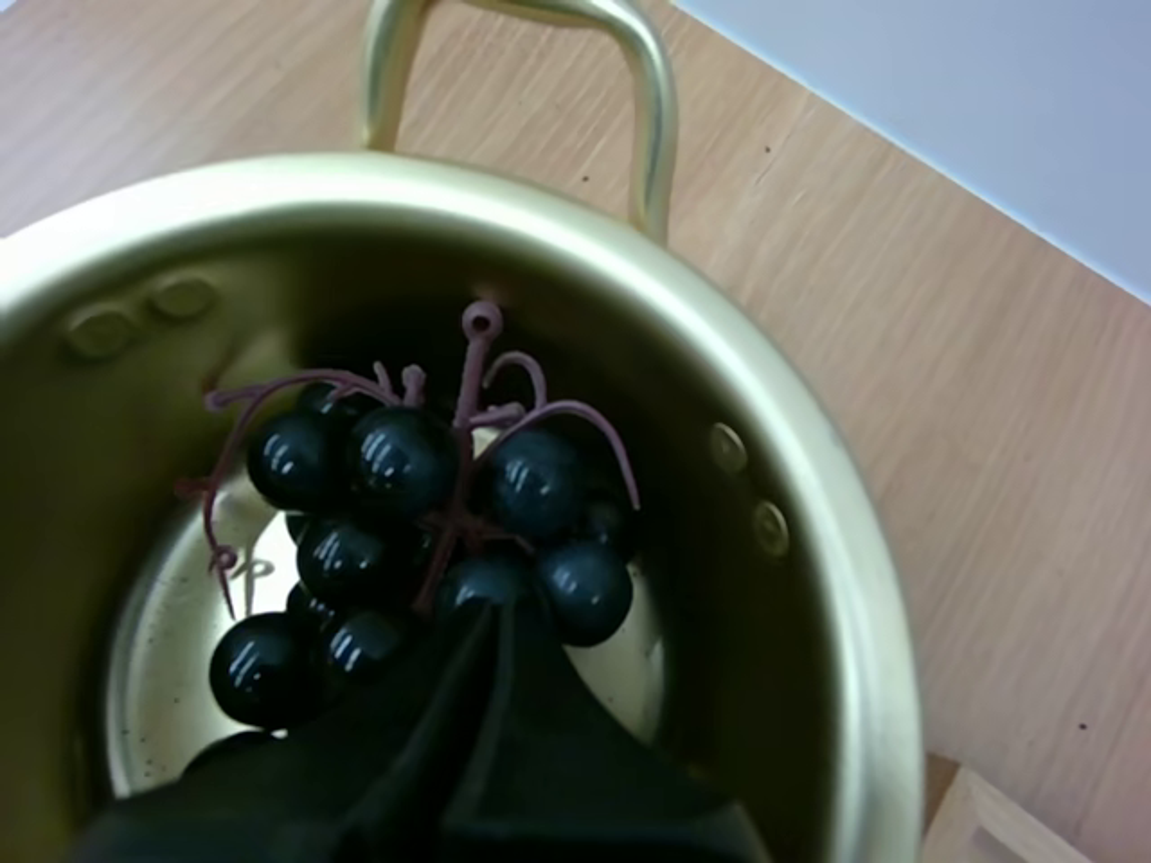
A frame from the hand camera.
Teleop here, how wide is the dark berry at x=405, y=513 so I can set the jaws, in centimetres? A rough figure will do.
2 centimetres
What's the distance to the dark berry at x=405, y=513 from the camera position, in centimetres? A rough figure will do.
13 centimetres
